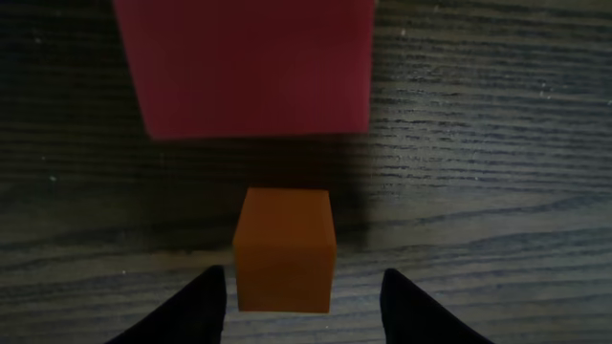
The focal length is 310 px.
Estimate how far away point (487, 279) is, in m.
0.12
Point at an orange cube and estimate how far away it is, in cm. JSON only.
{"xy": [284, 250], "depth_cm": 7.5}
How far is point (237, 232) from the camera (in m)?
0.08
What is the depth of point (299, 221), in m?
0.08
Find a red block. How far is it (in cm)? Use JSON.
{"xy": [249, 67], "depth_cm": 5.1}
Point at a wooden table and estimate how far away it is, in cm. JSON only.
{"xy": [497, 143], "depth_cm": 9.2}
